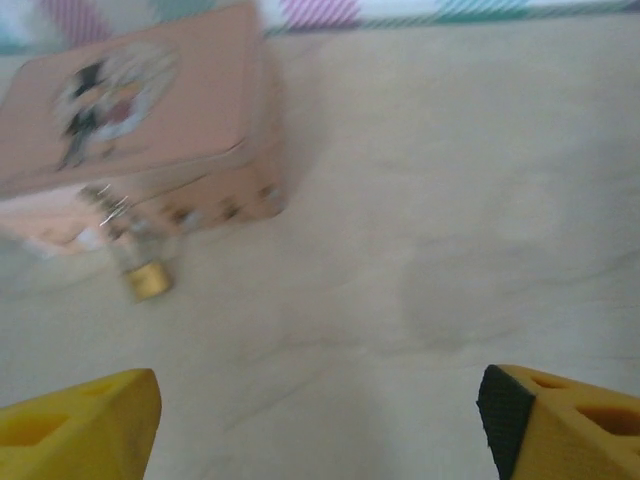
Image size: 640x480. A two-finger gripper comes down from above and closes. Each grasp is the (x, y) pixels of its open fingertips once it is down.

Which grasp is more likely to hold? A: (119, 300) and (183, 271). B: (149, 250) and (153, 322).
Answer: A

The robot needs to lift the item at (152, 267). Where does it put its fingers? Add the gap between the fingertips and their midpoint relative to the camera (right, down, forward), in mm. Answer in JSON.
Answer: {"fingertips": [[120, 290], [184, 281]], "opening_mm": 57, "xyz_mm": [-132, 36, 317]}

